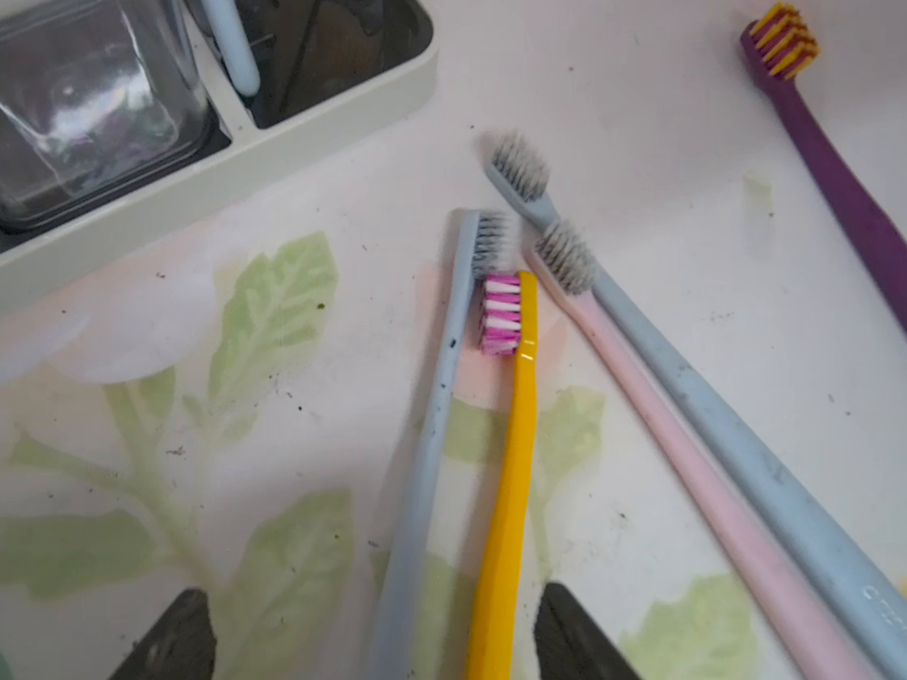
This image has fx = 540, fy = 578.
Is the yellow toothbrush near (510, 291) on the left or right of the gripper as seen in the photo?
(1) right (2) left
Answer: 1
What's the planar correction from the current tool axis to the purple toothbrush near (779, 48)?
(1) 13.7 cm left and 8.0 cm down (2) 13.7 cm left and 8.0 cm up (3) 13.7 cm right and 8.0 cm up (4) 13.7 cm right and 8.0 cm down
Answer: 3
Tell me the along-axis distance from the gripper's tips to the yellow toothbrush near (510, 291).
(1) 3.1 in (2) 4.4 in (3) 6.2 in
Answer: 1
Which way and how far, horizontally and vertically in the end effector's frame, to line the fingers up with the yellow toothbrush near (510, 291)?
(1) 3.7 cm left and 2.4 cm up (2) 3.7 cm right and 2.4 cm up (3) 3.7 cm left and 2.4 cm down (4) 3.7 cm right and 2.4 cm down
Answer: 2
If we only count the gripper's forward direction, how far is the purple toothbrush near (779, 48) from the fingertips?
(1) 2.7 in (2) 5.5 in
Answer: 2
